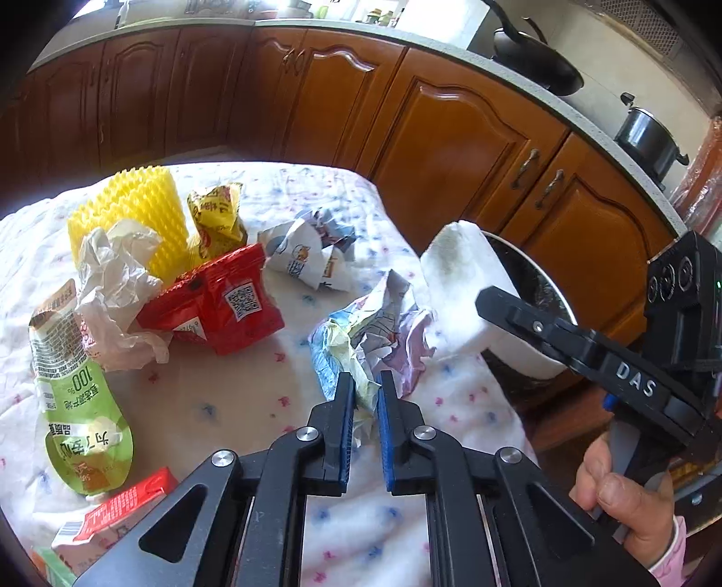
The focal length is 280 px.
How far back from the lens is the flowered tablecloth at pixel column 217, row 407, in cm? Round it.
About 14cm from the camera.
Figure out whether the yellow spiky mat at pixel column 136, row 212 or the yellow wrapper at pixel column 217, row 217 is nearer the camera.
Closer: the yellow spiky mat
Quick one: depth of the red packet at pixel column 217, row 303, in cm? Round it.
Roughly 13cm.
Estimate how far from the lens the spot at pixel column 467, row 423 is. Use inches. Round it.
The depth is 7in.
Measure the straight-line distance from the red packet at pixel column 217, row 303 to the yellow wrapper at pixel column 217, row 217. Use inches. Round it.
About 3in apart.
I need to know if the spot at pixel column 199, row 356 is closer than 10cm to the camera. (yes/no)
no
